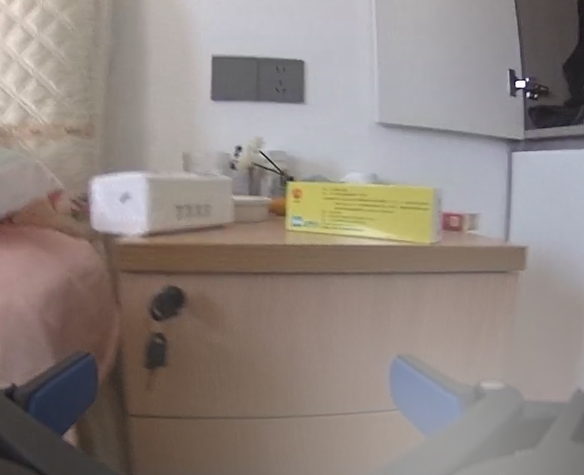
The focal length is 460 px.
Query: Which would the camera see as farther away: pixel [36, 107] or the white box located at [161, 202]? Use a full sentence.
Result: Between pixel [36, 107] and the white box located at [161, 202], the one lying at greater depth is pixel [36, 107].
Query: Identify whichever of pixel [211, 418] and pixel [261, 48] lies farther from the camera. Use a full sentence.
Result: Between pixel [211, 418] and pixel [261, 48], the object deeper in the scene is pixel [261, 48].
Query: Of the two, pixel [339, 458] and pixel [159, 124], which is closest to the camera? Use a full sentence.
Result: For pixel [339, 458] versus pixel [159, 124], closer to the camera is pixel [339, 458].
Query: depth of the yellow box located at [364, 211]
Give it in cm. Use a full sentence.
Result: The z-distance from the camera to the yellow box located at [364, 211] is 45.5cm.
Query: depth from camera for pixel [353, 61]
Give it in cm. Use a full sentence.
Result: Measured from the camera, pixel [353, 61] is 85.3cm away.
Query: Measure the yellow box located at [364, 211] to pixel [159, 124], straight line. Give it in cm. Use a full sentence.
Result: The straight-line distance between the yellow box located at [364, 211] and pixel [159, 124] is 50.0cm.
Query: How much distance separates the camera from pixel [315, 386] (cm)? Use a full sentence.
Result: Pixel [315, 386] has a depth from the camera of 42.4cm.
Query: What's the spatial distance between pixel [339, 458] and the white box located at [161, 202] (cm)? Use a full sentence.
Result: The vector from pixel [339, 458] to the white box located at [161, 202] has a length of 31.6cm.
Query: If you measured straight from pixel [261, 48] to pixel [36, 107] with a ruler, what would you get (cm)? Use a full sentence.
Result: Going straight from pixel [261, 48] to pixel [36, 107] covers 42.4cm.
